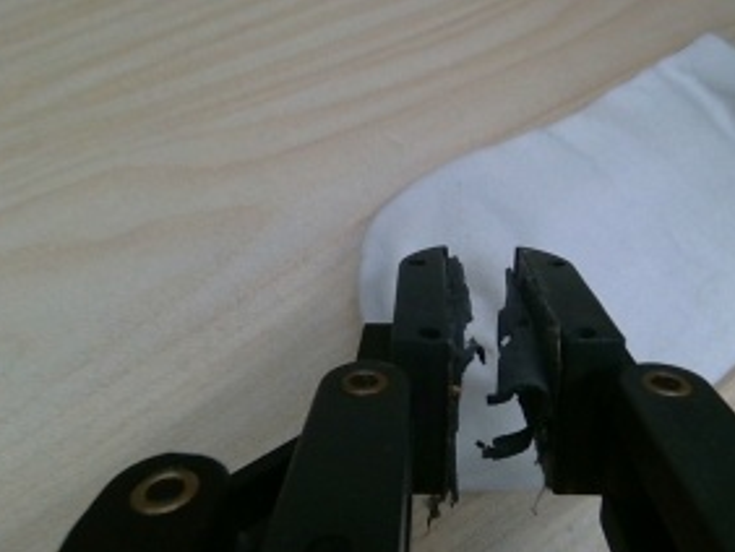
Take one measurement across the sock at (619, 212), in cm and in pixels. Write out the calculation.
True size ≈ 8.4 cm
Edges: (566, 119), (716, 382)
Size in pixels = √((716 - 566)² + (382 - 119)²) = 303 px
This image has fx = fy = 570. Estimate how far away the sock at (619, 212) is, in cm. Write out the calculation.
Depth = focal length × true size / size in pixels = 570 × 8.4 / 303 = 15.8 cm
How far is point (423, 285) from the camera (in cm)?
8.5
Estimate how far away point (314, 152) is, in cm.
14.7
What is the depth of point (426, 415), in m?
0.072
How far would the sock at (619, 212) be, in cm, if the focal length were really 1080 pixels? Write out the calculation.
Depth = focal length × true size / size in pixels = 1080 × 8.4 / 303 = 29.9 cm
